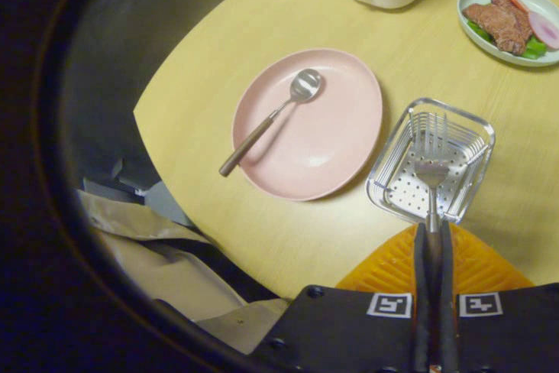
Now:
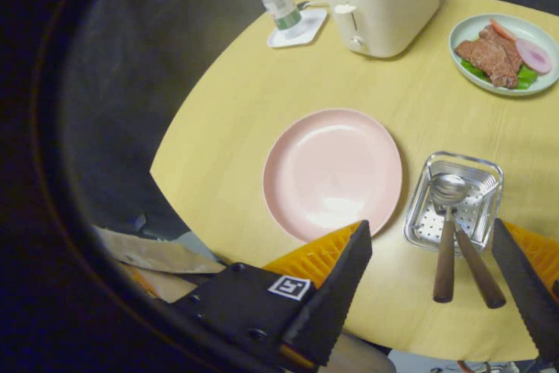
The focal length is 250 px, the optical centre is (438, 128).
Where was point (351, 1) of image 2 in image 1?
out of view
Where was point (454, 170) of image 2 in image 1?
[439, 127]
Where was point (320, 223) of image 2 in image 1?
[282, 169]
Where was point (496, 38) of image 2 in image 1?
[509, 6]
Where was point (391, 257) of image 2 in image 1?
[353, 219]
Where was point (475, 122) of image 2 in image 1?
[471, 85]
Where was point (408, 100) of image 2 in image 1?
[404, 53]
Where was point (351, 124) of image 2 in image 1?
[338, 69]
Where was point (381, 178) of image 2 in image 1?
[357, 129]
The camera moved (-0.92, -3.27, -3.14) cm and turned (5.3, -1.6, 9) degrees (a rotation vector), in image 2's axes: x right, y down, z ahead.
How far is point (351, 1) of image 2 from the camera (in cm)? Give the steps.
Match in image 1: out of view, so can't triangulate
Estimated depth ~ 29.7 cm
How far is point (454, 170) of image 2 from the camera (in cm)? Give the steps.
Match in image 1: (439, 127)
Lens distortion: too large to triangulate
Estimated depth ~ 25.6 cm
